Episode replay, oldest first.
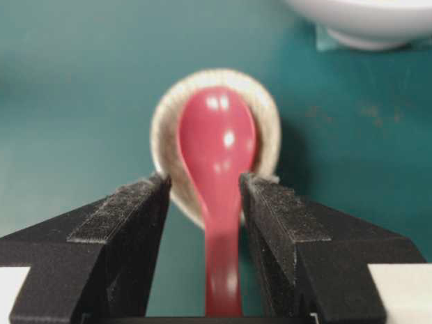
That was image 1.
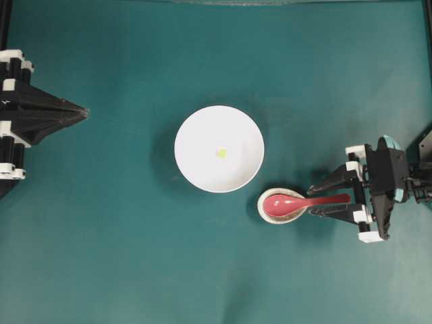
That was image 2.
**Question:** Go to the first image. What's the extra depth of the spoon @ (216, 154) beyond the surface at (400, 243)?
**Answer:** My estimate is 4.9 in.

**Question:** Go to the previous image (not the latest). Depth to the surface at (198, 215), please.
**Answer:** About 7.6 in from the camera.

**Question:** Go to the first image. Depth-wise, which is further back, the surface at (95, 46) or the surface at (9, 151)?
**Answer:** The surface at (95, 46) is the more distant one.

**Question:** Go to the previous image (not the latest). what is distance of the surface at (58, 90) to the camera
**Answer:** Roughly 10.8 in from the viewpoint.

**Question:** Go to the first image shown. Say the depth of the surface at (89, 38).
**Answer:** Close to 11.7 in.

